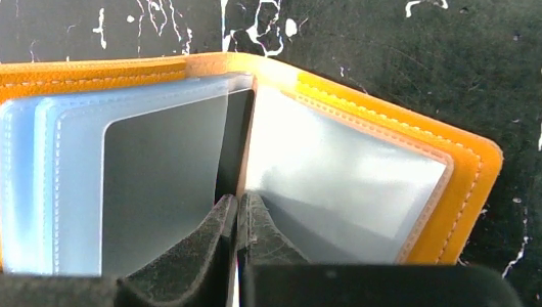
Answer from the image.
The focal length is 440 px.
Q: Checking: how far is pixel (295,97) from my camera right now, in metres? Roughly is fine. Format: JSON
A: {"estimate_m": 0.12}
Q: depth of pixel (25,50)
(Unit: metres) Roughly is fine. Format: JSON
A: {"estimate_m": 0.22}
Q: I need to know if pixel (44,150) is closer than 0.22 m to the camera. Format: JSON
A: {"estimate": true}
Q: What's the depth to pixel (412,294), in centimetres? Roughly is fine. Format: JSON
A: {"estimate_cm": 3}
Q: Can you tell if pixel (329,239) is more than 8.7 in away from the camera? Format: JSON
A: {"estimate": false}
